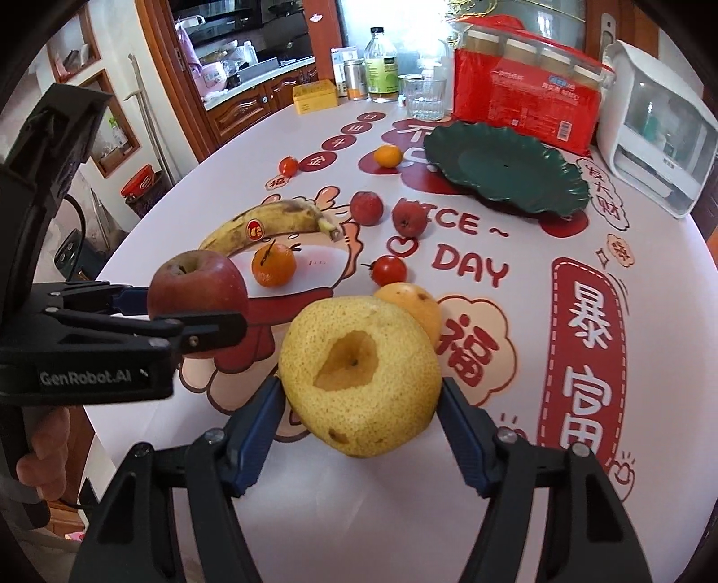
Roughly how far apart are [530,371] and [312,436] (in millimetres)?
165

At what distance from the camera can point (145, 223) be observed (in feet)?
1.210

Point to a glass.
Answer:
(424, 97)

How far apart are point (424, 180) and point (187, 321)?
0.300 metres

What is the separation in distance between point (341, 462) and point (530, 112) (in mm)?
567

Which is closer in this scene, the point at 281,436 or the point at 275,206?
the point at 281,436

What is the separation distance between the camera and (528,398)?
16.4 centimetres

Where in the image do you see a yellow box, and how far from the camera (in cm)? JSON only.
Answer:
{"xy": [314, 97], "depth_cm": 48.0}

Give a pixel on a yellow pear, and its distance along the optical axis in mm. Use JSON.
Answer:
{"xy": [361, 375], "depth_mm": 93}

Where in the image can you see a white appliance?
(660,135)

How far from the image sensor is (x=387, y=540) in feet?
0.422

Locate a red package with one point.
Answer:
(525, 99)

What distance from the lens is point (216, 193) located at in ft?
1.176

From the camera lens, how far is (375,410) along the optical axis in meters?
0.087

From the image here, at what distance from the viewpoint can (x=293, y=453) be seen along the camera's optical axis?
0.166m

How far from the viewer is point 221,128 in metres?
1.048

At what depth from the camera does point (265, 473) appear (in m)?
0.160

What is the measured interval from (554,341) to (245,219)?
0.307 metres

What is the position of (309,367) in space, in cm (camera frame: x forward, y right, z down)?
(9.7, -1.8, 2.1)

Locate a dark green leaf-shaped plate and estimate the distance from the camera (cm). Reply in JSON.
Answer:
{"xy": [503, 166], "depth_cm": 30.0}

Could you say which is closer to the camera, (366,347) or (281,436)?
(366,347)

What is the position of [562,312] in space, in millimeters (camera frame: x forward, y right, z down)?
(193, 178, 3)
